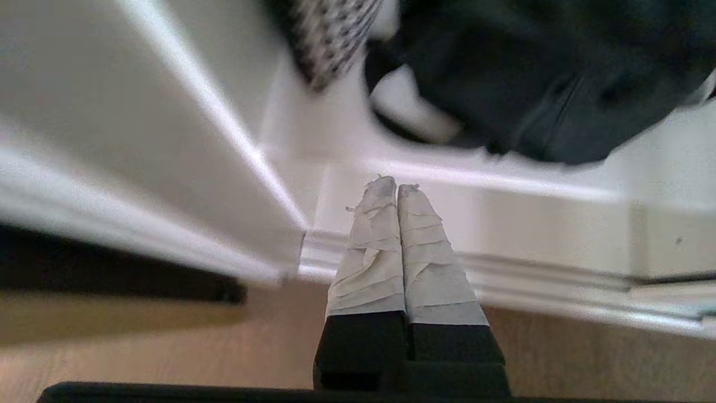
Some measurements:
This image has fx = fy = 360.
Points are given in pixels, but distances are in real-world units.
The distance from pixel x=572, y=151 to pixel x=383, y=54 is 23 centimeters.
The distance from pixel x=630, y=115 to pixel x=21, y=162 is 47 centimeters.
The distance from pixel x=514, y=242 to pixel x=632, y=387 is 43 centimeters.
